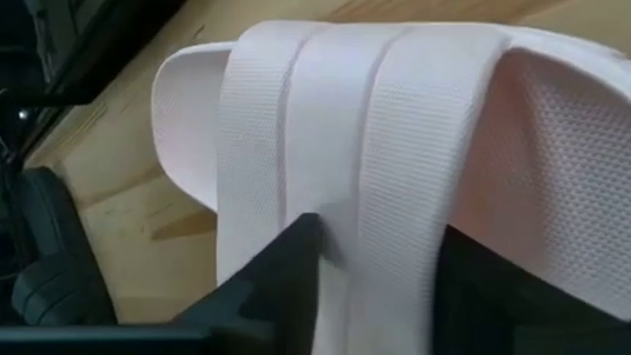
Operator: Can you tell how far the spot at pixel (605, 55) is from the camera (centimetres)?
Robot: 8.9 centimeters
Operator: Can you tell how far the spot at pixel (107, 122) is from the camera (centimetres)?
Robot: 37.8 centimeters
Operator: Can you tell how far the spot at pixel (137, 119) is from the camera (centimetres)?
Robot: 33.1 centimeters
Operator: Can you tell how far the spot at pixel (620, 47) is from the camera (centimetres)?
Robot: 10.8 centimeters
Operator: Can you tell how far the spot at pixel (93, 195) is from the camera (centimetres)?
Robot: 43.4 centimeters
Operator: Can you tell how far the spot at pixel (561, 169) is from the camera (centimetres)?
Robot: 10.0 centimeters
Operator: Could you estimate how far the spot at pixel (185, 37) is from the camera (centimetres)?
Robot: 26.0 centimeters
